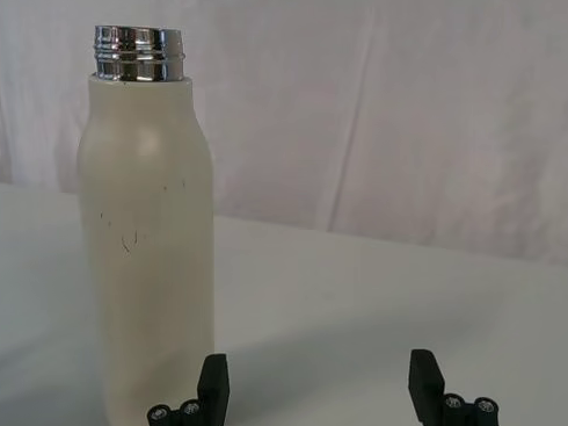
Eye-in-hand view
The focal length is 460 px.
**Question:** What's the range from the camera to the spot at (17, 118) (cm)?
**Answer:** 70.2 cm

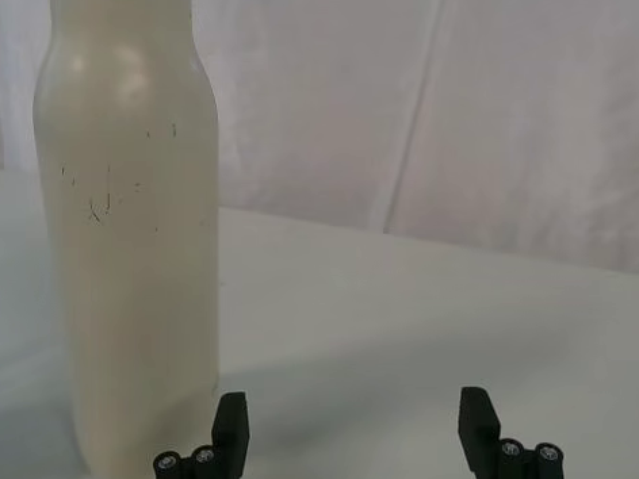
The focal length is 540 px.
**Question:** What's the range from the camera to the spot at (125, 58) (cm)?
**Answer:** 17.2 cm

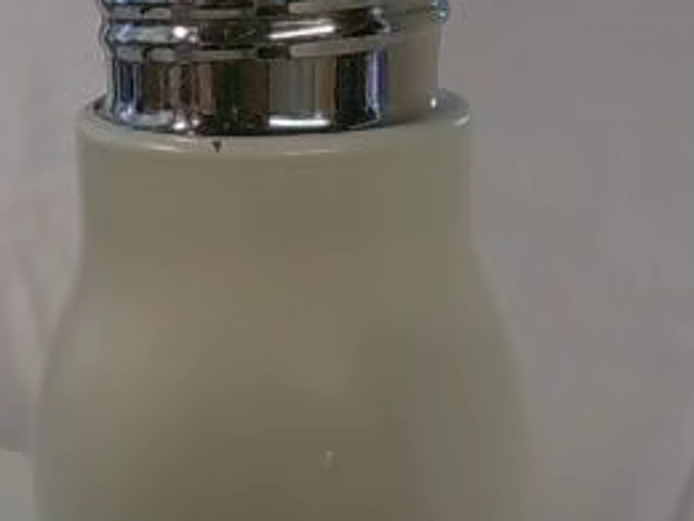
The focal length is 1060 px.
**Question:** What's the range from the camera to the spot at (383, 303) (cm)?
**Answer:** 11.2 cm

